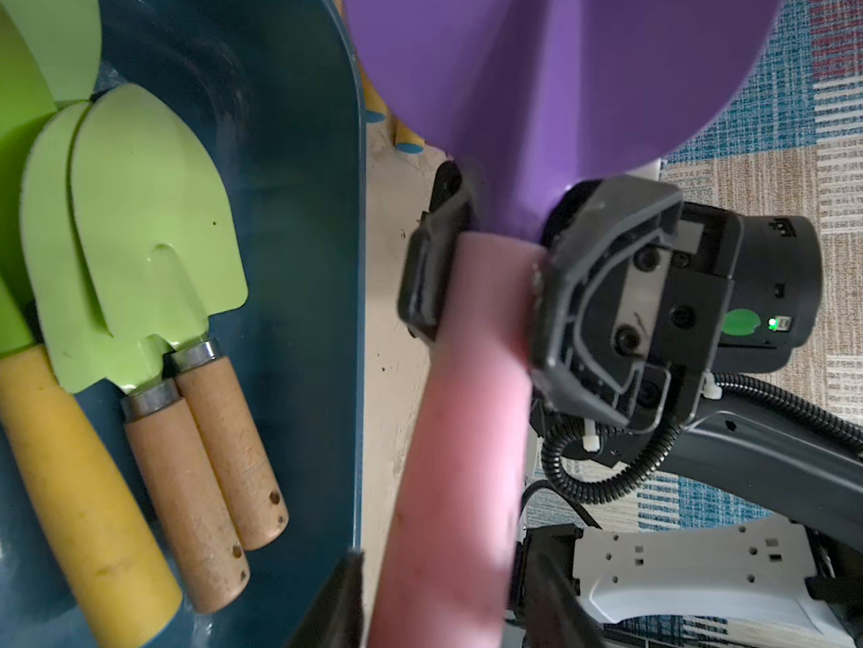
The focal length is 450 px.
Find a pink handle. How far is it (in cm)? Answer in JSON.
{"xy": [449, 552], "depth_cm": 7.5}
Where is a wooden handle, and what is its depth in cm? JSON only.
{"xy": [209, 383], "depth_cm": 18.9}
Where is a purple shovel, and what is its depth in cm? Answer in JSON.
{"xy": [595, 8], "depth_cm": 8.6}
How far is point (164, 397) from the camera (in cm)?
17.8
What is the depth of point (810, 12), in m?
0.603
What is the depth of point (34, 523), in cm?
15.3
